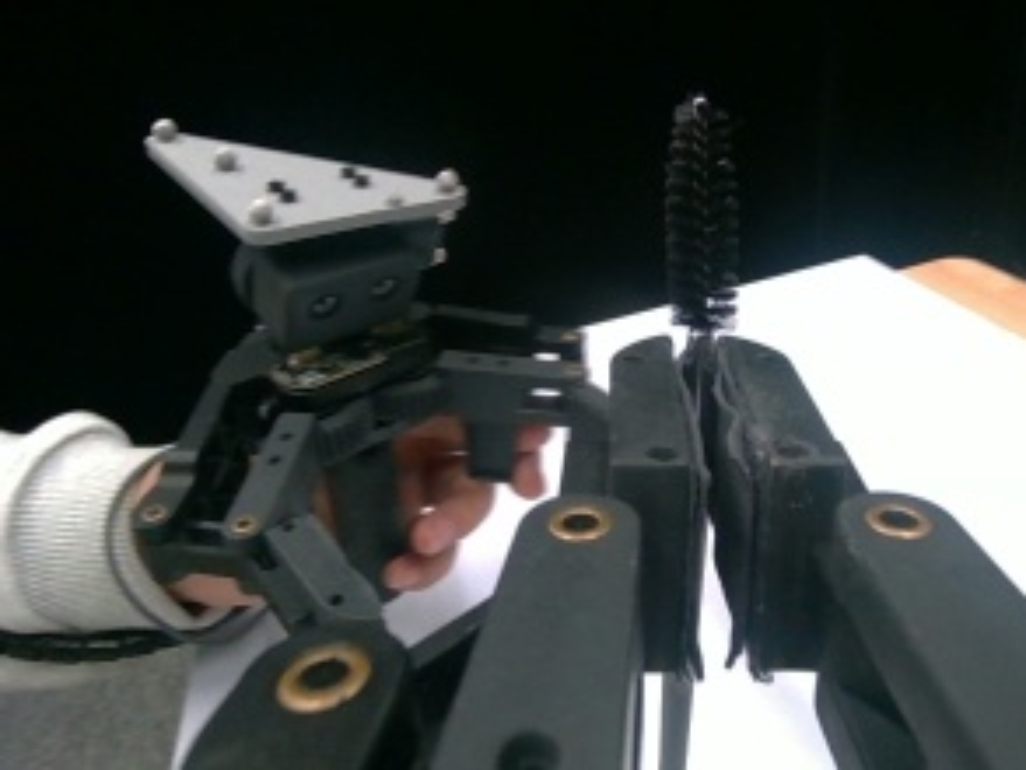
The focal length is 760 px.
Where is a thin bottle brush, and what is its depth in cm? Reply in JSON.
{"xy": [698, 222], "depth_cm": 11.4}
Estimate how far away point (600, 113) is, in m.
1.144
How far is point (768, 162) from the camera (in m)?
1.319
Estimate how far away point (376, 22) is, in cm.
95.3
